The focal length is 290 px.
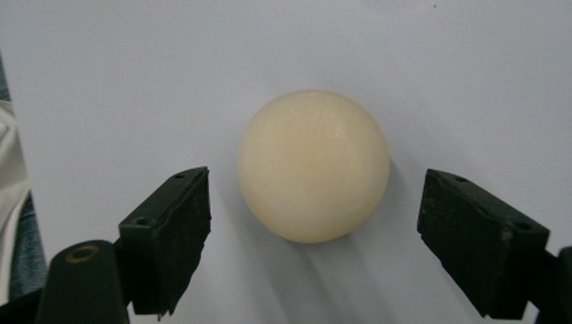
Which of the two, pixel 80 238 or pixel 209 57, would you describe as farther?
pixel 209 57

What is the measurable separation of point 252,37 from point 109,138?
0.340ft

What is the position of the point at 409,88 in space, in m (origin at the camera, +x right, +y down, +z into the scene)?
(0.070, -0.042, 0.166)

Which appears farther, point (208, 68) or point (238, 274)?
point (208, 68)

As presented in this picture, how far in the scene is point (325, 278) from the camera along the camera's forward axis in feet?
0.44

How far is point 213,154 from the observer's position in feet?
0.52

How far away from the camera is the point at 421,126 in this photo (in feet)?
0.52

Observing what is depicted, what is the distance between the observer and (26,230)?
0.792 feet

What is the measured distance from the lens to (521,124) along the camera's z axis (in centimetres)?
15.6

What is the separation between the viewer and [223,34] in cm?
18.6

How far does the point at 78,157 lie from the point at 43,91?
5.4cm

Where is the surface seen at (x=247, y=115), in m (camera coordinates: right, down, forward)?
(-0.021, -0.026, 0.165)

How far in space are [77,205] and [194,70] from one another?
9.8cm

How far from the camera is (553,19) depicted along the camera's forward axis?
18.1 centimetres

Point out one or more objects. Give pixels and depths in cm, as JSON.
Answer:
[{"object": "soap", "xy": [313, 165], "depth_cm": 11.6}]

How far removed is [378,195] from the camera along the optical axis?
0.12m

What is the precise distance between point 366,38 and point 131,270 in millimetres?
175

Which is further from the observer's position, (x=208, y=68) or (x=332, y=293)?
(x=208, y=68)
